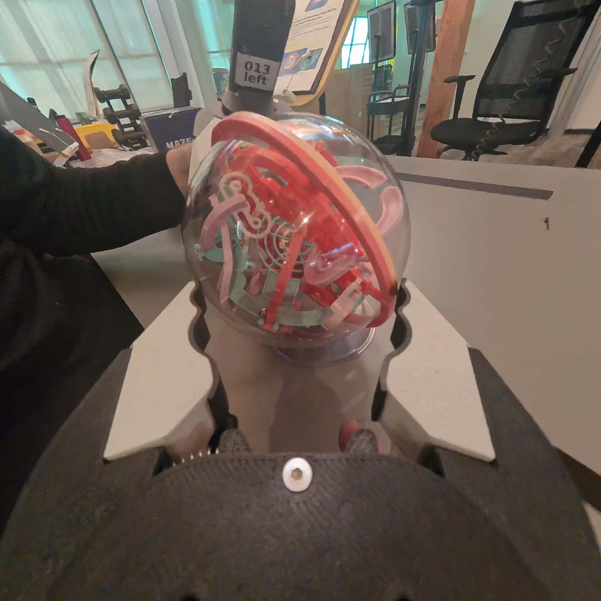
the depth at the surface at (454, 126)? (in centimetres)
=> approximately 170.8 cm
Does the surface at (105, 317) appear deeper in the image than the surface at (45, 398)? (yes/no)
=> yes
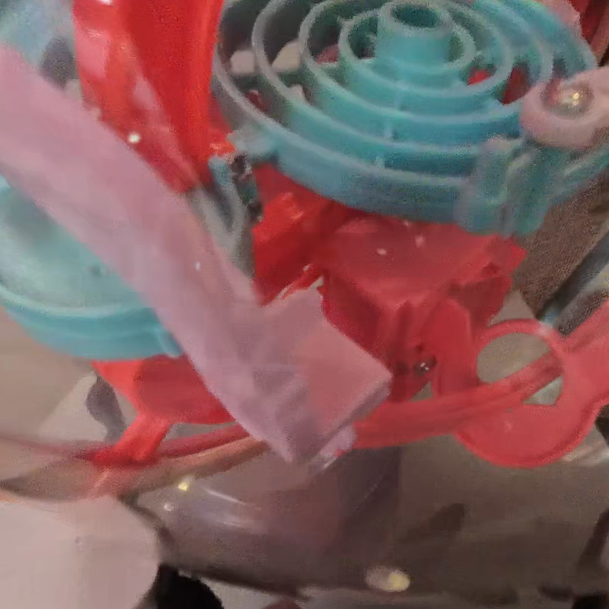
the depth at the surface at (159, 449)? (in centimetres)
=> approximately 5.6 cm
Does the surface at (206, 597) appear deeper in the image than the surface at (541, 301)? (yes/no)
=> yes
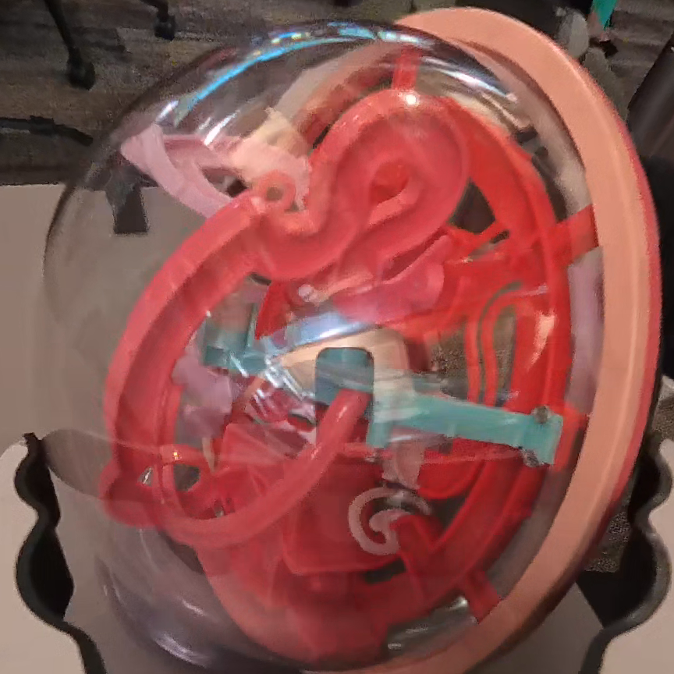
the depth at the surface at (466, 217)? (in centimetres)
=> approximately 12.6 cm
Does the surface at (319, 27) appear deeper in the image than the surface at (209, 494)? (yes/no)
=> yes
